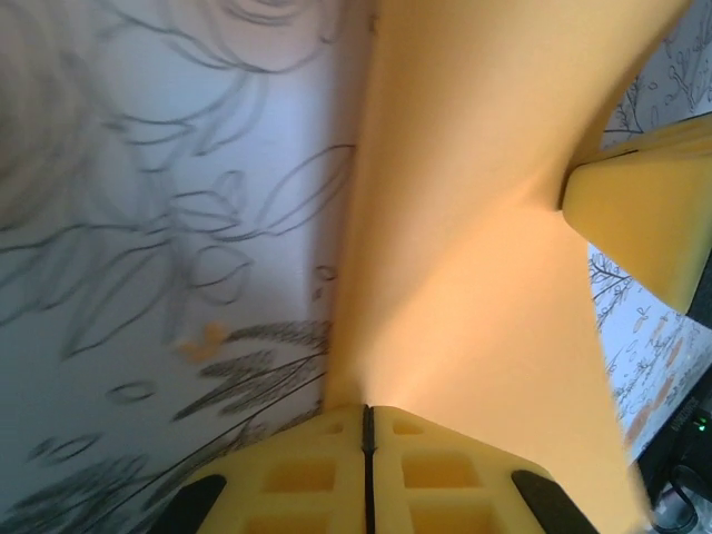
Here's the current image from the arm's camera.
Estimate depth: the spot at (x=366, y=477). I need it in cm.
6.6

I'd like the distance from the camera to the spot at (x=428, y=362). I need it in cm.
10.5

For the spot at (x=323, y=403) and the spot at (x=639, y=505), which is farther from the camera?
spot at (x=639, y=505)

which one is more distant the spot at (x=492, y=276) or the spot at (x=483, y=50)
spot at (x=492, y=276)

